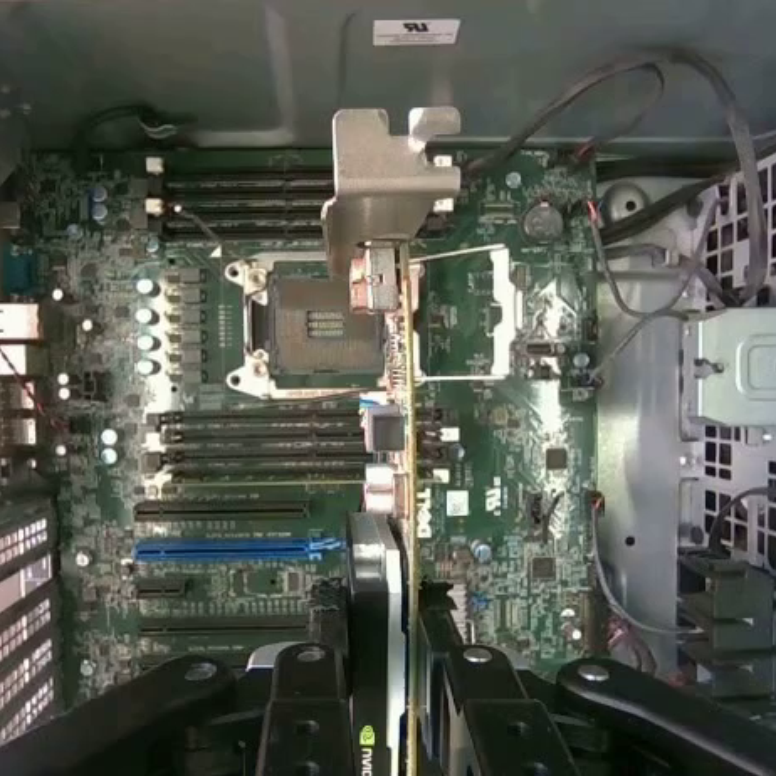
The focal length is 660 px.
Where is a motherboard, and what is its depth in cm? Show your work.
Pixel: (232, 410)
Opposite edges: (5, 428), (593, 414)
Size in the image = √((593 - 5)² + (428 - 414)²) = 588 px
Real size ≈ 30.1 cm
Depth = focal length · real size / size in the image = 660 · 30.1 / 588 = 33.8 cm
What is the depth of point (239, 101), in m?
0.292
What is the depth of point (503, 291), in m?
0.296
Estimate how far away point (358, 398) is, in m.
0.342
